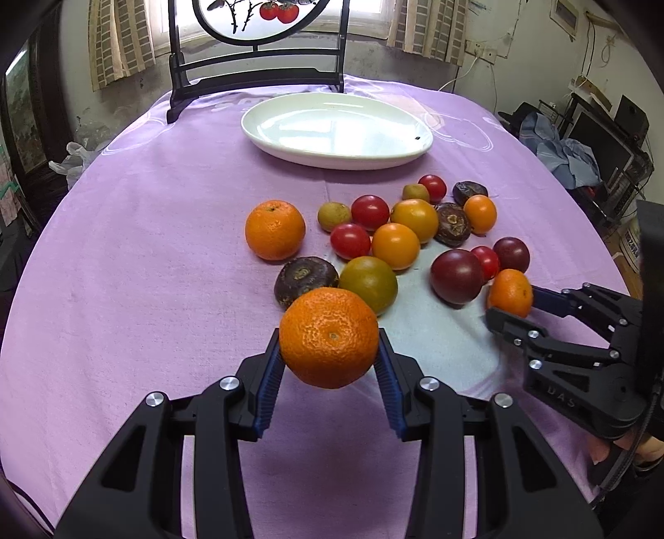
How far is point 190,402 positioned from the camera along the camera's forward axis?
0.071 meters

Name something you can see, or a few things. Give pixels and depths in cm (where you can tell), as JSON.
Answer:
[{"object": "dark wooden stand", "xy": [257, 79], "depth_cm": 39.7}, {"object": "mandarin", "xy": [329, 338], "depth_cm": 9.3}, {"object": "empty white oval plate", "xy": [266, 133]}]

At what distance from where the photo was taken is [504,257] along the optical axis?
0.183 m

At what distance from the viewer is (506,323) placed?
0.141m

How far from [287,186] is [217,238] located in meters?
0.089

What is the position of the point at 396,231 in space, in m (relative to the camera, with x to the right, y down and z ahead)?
(0.049, -0.030, 0.178)

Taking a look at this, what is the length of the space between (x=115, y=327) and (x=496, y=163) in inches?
20.83

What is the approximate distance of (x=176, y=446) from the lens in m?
0.058

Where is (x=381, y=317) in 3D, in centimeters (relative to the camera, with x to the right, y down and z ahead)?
(3.6, 3.0, 17.0)

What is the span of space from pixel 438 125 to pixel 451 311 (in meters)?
0.376

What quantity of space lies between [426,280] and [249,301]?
5.30 inches

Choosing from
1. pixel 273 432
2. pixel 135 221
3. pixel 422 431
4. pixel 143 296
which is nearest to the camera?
pixel 422 431

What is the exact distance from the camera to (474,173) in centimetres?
30.1

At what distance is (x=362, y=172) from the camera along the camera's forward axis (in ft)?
0.875

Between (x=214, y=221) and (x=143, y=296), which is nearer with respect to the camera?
(x=143, y=296)

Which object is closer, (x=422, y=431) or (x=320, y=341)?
(x=422, y=431)

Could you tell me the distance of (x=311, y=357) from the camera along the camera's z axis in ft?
0.305

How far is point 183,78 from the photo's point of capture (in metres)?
0.356
